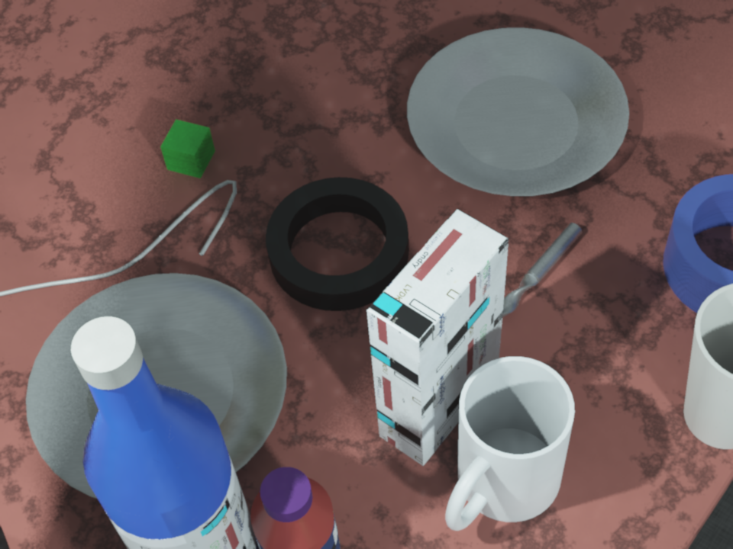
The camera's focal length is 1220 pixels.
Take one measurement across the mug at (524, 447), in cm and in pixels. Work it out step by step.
Actual size ≈ 6.7 cm
Endpoints: (459, 440), (566, 453)
Size in the image = √((566 - 459)² + (453 - 440)²) = 108 px
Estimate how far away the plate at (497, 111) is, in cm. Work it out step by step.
Actual size ≈ 17.9 cm
Endpoints: (407, 111), (628, 111)
Size in the image = 628 - 407 = 221 px
Distance from the camera = focal length × actual size / size in the image = 1220 × 17.9 / 221 = 98.8 cm
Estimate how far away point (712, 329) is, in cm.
81.4
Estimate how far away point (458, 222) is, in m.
0.752
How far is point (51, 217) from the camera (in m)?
0.988
